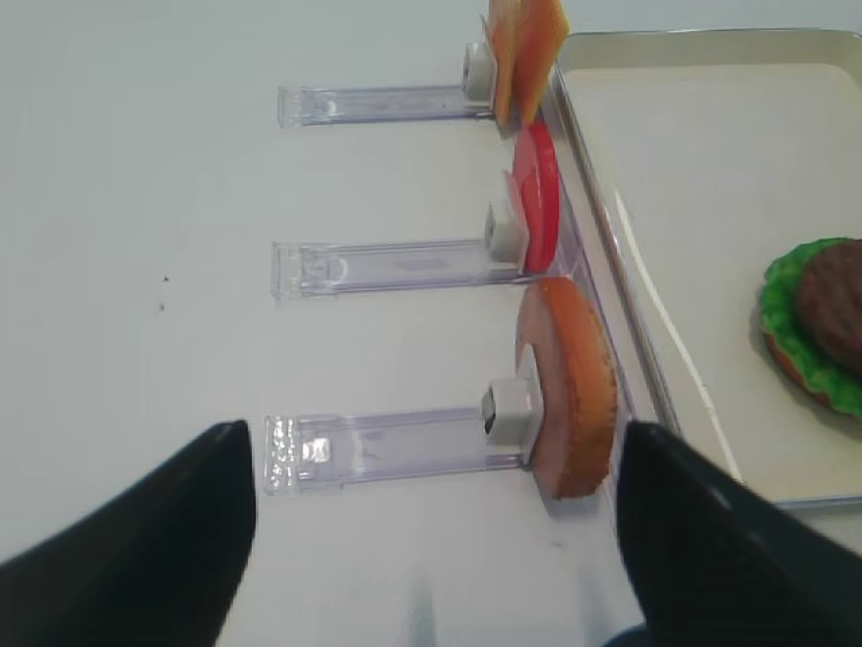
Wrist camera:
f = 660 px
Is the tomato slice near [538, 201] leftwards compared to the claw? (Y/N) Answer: N
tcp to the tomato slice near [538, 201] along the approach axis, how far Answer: 0.237 metres
